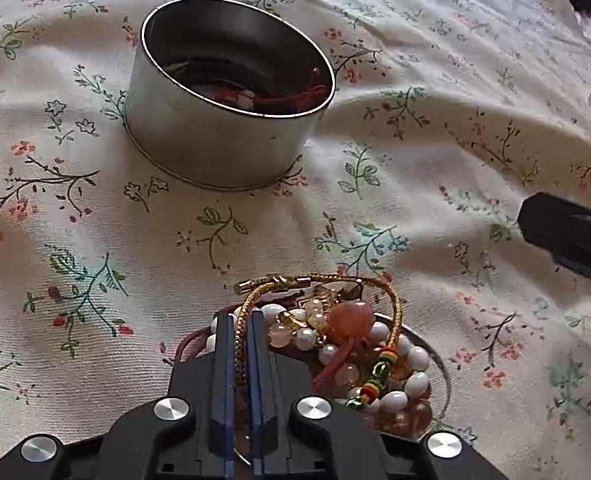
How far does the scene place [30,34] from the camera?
188mm

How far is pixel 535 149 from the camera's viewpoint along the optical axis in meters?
0.26

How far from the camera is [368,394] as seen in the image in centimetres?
13.7

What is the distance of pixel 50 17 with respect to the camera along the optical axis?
0.641 ft

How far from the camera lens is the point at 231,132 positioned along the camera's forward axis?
169 millimetres

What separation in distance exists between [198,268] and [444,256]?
0.12 m

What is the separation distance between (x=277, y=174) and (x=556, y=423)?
0.593ft

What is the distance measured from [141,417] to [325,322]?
0.08 meters

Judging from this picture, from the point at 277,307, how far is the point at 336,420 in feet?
0.24

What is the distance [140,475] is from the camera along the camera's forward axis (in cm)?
5.9

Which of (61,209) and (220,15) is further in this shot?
(220,15)

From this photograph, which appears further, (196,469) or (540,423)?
(540,423)

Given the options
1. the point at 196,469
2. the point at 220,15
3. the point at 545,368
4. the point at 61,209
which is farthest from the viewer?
the point at 220,15

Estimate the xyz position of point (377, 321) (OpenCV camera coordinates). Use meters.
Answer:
(0.030, 0.030, 0.151)

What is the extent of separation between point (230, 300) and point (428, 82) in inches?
7.42

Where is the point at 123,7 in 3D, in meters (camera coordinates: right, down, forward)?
(-0.103, -0.146, 0.220)

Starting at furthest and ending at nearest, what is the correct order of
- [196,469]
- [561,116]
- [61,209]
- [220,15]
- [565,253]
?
1. [561,116]
2. [220,15]
3. [61,209]
4. [565,253]
5. [196,469]

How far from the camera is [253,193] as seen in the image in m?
0.20

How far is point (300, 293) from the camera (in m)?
0.16

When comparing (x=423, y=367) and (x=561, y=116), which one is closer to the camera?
(x=423, y=367)

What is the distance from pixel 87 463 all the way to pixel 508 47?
457 millimetres

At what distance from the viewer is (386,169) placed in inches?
9.26

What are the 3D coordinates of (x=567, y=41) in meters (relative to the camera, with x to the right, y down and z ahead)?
(0.434, -0.289, 0.503)
